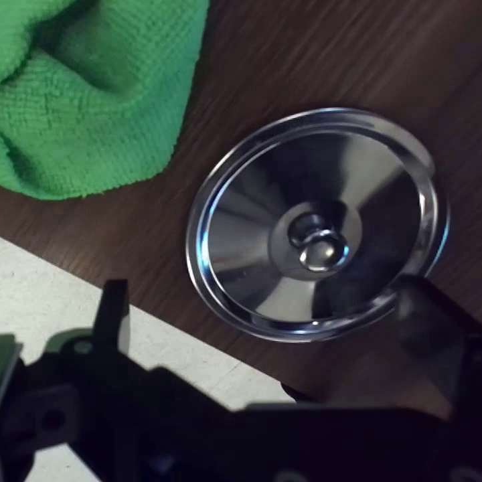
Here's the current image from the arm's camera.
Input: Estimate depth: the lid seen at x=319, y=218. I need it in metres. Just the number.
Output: 0.183
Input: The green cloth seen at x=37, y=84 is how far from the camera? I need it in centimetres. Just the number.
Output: 14.4
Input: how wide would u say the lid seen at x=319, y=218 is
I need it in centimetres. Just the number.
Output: 9.5
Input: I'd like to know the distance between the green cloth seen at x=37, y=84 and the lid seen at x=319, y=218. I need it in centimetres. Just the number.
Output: 10.8
